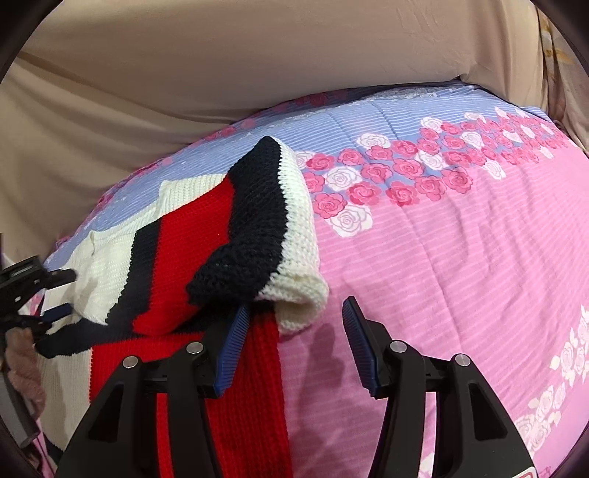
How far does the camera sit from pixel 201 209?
0.638ft

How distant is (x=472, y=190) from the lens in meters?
0.16

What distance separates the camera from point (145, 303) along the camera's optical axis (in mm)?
157

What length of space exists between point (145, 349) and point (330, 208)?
0.19m

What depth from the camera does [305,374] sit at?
0.11 m

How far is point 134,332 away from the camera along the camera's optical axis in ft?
0.48

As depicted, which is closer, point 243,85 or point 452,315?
point 452,315

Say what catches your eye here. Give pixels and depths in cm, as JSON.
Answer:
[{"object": "sweater", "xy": [122, 257], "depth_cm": 20.2}, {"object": "flowered bedspread", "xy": [442, 257], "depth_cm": 13.2}]

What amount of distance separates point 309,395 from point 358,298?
0.06 metres

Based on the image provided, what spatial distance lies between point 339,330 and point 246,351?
5.5cm

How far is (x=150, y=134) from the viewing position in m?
0.36

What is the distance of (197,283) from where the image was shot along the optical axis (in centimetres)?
11.0

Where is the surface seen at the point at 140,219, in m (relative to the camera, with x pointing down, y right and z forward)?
(-0.039, -0.219, 0.263)

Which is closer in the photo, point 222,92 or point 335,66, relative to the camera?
point 335,66

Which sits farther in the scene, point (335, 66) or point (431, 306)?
point (335, 66)

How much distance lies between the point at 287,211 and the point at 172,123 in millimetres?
405

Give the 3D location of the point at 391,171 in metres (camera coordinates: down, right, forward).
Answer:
(-0.072, 0.090, 0.195)

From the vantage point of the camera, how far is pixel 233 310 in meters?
0.10
